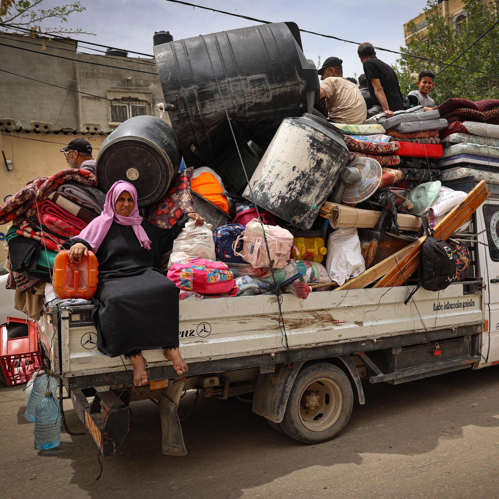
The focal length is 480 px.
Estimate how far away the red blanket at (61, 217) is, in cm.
329.7
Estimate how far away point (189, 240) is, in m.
3.29
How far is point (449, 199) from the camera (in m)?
4.37
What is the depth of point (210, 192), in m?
3.71
